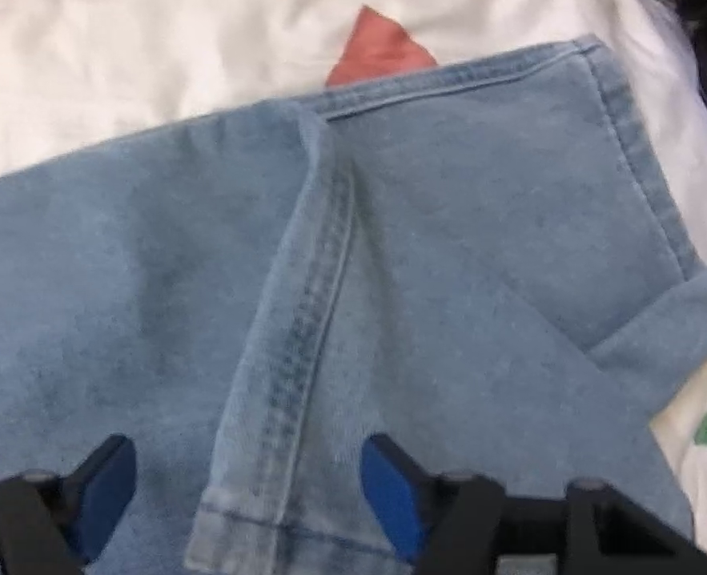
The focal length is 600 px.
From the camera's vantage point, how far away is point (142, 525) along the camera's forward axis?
0.160m

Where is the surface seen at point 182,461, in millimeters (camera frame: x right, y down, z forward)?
(-51, 53, 169)

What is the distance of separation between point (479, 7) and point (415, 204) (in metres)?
0.118

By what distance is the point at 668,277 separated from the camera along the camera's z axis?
0.791 feet

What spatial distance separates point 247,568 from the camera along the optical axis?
13.4cm

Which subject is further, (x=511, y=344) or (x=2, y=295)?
(x=511, y=344)

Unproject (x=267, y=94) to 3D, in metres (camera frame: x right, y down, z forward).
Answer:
(-0.032, -0.076, 0.223)

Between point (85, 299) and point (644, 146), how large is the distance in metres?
0.245

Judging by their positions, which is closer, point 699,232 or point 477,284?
point 477,284

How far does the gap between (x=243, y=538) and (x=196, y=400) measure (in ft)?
0.177

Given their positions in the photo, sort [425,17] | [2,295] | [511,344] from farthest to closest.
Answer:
[425,17]
[511,344]
[2,295]

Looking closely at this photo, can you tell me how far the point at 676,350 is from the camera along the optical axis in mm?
208

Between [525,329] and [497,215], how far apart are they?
4.9 cm

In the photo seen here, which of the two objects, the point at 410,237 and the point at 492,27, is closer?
the point at 410,237

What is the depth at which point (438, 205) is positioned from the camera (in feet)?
0.725

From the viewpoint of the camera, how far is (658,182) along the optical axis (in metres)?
0.252

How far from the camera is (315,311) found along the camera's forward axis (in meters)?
0.166

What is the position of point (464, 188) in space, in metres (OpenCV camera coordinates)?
(0.044, -0.038, 0.227)

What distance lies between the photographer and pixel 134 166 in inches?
7.59

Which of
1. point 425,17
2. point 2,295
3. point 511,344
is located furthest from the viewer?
point 425,17

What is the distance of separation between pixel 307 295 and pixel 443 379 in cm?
5.4

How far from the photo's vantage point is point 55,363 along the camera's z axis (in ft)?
0.545

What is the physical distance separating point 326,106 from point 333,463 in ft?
0.437
